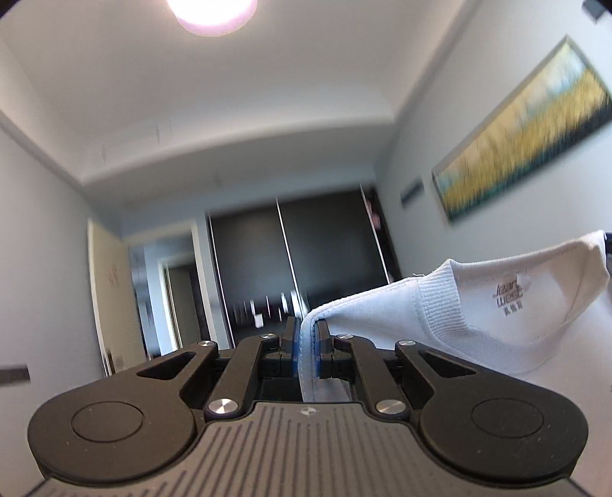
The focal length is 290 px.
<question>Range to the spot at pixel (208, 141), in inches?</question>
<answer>Roughly 70.2 in.</answer>
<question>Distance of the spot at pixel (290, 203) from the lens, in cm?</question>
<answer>The spot at pixel (290, 203) sits about 269.8 cm away.</answer>
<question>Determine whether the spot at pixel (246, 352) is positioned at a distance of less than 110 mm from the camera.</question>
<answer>yes</answer>
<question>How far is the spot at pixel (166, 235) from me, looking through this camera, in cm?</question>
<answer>It's about 245.8 cm away.</answer>
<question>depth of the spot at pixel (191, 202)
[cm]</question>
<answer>I'd estimate 248.2 cm.</answer>
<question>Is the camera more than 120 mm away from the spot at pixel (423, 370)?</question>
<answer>no</answer>
